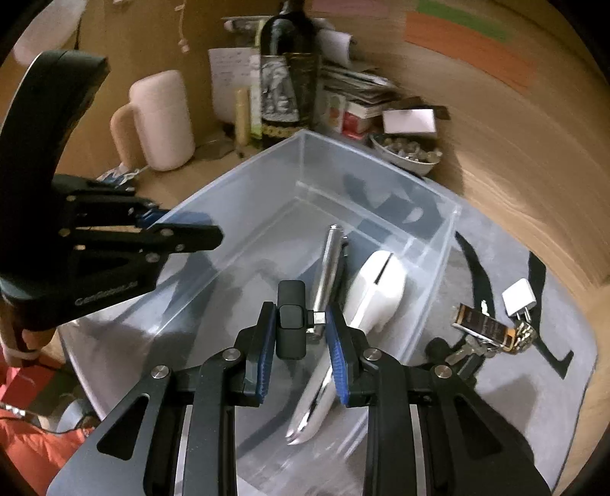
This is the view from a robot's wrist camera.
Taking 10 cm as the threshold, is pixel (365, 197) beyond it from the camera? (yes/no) yes
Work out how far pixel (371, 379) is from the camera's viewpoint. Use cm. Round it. 7
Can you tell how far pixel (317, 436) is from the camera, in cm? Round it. 12
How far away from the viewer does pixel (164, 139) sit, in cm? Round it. 27
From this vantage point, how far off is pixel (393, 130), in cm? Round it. 27
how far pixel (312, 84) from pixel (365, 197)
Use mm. 159
